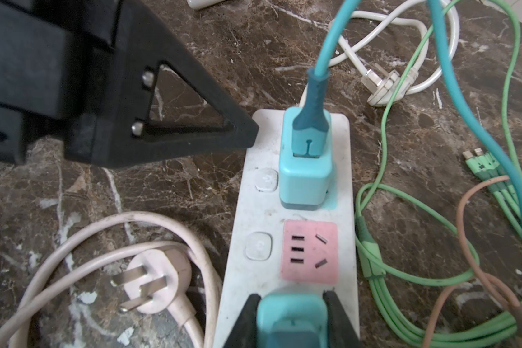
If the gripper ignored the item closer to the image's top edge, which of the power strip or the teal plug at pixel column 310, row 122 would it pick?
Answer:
the power strip
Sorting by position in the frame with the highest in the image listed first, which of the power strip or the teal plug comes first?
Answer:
the teal plug
